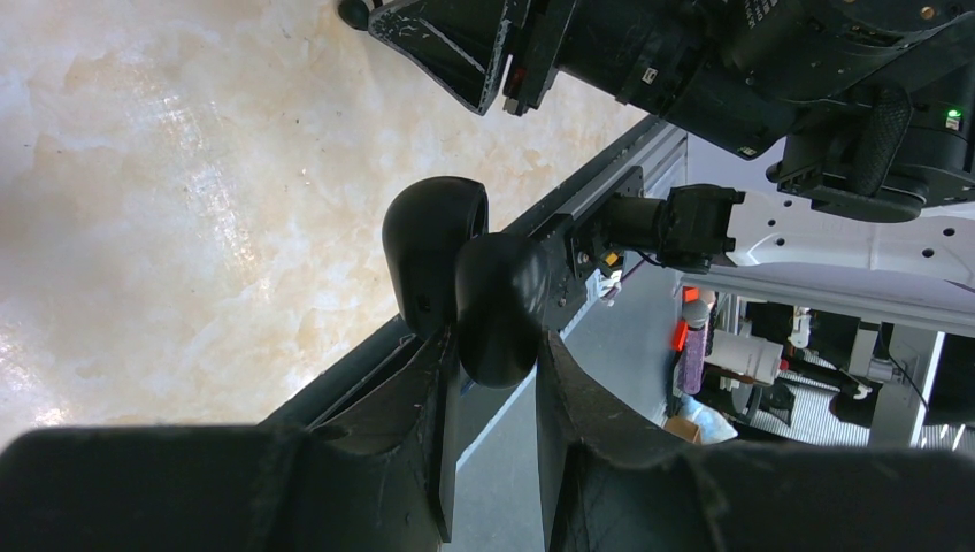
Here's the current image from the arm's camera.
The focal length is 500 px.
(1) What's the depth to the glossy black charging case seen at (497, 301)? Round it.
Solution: Roughly 11 cm
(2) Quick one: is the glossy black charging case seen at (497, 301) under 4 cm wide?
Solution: Yes
